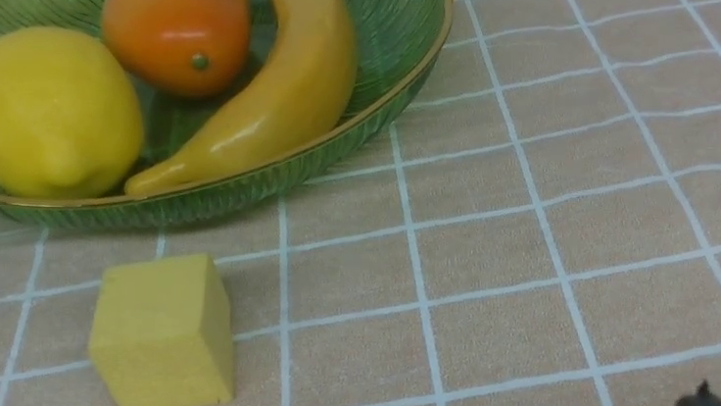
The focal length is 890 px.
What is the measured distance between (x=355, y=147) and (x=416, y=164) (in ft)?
0.105

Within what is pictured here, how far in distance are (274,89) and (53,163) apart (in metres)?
0.086

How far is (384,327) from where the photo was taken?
292 millimetres

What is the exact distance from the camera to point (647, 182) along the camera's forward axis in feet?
1.059

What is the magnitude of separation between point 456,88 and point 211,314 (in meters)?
0.168

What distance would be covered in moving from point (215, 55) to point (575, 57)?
0.511 ft

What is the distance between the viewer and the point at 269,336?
0.977 ft

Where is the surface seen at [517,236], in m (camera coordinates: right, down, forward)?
(0.056, 0.012, 0.314)

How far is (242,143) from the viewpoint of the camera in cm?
33.8

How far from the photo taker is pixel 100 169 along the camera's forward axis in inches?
13.24

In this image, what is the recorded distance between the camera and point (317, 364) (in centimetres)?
28.5

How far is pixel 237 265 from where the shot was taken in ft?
1.072

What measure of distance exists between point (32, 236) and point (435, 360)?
7.01 inches

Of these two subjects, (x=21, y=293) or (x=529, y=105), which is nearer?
(x=21, y=293)

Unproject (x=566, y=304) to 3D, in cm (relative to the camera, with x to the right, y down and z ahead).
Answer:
(6.7, 3.3, 28.6)

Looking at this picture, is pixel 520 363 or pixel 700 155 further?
pixel 700 155

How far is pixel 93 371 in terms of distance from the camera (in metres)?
0.299

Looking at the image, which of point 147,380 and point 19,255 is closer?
point 147,380

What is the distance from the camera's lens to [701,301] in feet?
0.913

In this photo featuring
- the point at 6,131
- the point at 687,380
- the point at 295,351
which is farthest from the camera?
the point at 6,131

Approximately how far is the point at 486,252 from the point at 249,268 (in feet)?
0.283

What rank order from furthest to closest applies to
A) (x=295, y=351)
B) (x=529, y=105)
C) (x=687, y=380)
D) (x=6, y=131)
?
(x=529, y=105) → (x=6, y=131) → (x=295, y=351) → (x=687, y=380)

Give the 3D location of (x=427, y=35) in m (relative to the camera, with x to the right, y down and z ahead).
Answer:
(0.028, -0.070, 0.376)
